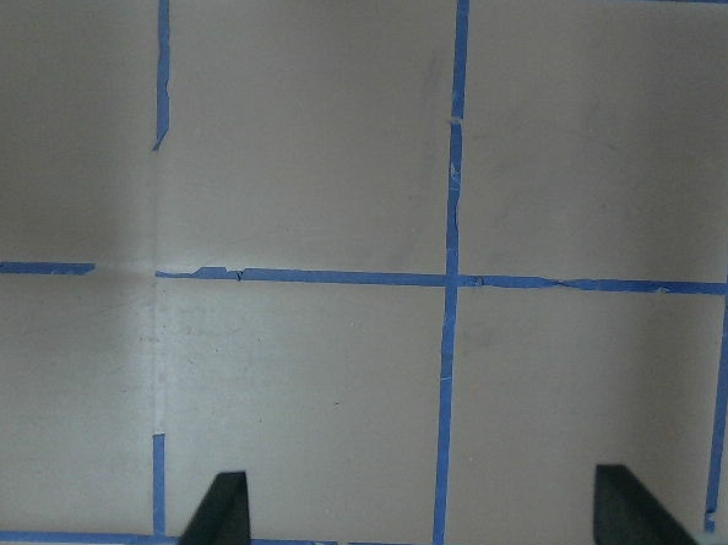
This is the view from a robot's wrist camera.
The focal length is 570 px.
**Depth of the spot at (x=86, y=370) from the viewer? In mm, please. Tell me briefly.**
Around 493 mm.

**Tell me the distance between the spot at (x=326, y=314) and the spot at (x=207, y=320). In mm, please. Tell me briefly.**
It's about 101 mm.

**How far is the spot at (x=512, y=185) from where the picture was taken? In mm, please. Tell me briefly.**
It's about 474 mm away.

**Along the viewing direction, how far away is the spot at (x=320, y=453)? In mm, please. Tell me briefly.**
The spot at (x=320, y=453) sits about 494 mm away.

**How far off is the spot at (x=63, y=415) from whoever took this picture? In mm, please. Tell me briefly.**
About 497 mm from the camera.

**how far away is the spot at (x=213, y=370) from the camera in this shot
In mm, please. Tell me briefly.**
Approximately 491 mm.

**depth of the spot at (x=326, y=314)
In mm, please. Tell me briefly.**
Approximately 485 mm.

**Let me know the depth of the spot at (x=207, y=320). In mm, please. Tell me briefly.**
Depth: 487 mm.

